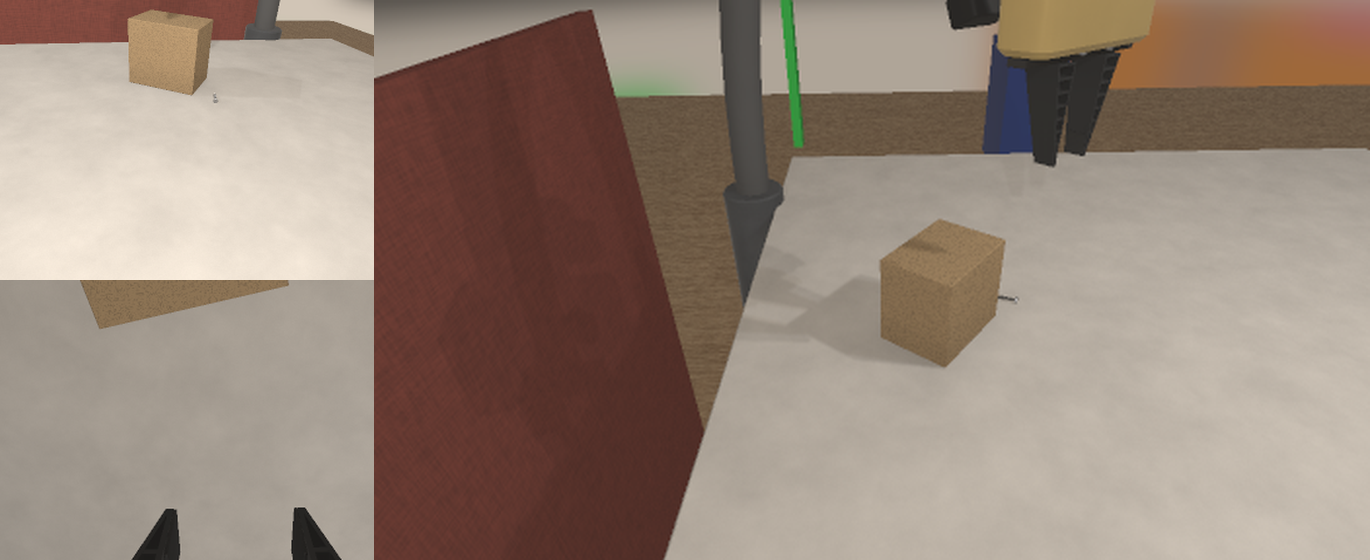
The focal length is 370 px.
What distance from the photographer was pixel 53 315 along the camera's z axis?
1.001 feet

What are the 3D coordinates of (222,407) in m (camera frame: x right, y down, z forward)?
(0.032, -0.012, 0.324)

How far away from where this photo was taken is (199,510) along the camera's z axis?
1.270 feet

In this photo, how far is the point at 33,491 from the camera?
0.403 metres

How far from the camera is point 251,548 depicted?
1.326 ft

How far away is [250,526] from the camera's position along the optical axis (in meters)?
0.389

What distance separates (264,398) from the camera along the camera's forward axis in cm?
31.4

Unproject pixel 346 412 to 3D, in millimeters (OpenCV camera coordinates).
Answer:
(141, -7, 308)

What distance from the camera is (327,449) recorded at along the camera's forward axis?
33.0 cm

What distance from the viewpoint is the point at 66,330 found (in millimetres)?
310

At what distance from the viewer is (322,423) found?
0.317m
